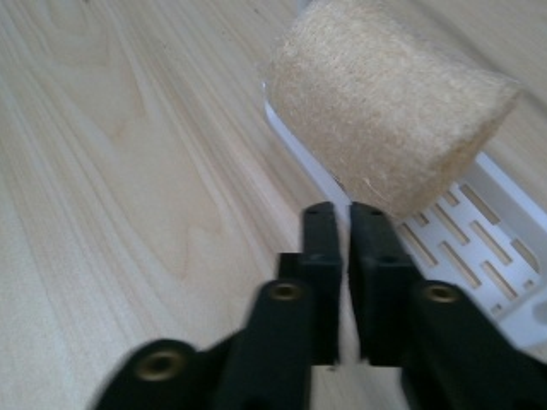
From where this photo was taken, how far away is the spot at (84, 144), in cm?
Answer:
18.8
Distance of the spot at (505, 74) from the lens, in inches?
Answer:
7.7
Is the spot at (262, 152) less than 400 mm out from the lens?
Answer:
yes
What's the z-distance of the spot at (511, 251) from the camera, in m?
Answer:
0.146
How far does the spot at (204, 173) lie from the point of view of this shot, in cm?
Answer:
17.6
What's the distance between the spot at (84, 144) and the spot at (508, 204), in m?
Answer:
0.196
